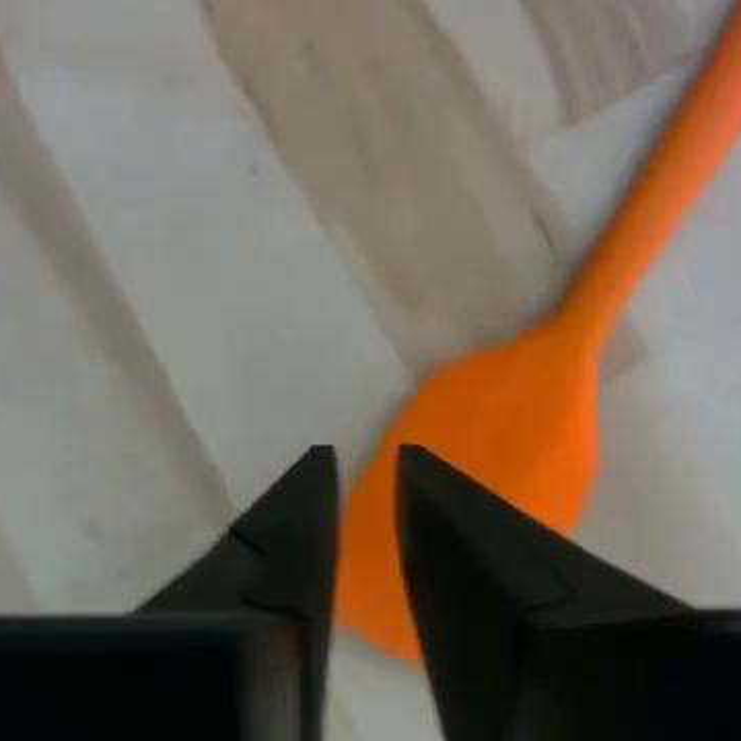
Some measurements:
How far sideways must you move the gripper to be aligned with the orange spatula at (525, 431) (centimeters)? Looks like 2.9 centimeters right.
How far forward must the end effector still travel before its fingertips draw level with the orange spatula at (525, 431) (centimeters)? Roughly 1.9 centimeters.
